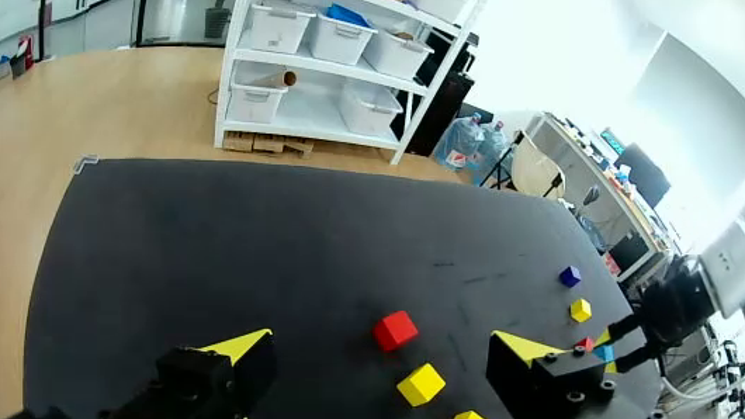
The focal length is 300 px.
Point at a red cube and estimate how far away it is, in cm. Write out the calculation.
Position in the image: (397, 329)
Edges: (385, 316), (403, 345)
Apparent size = √((403 - 385)² + (345 - 316)²) = 34 px
True size ≈ 3.4 cm
Distance = focal length × true size / apparent size = 300 × 3.4 / 34 = 30.0 cm
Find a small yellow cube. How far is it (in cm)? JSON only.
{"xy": [581, 311], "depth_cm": 44.2}
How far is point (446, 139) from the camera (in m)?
2.069
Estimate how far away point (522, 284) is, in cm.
46.0
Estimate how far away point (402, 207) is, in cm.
46.2
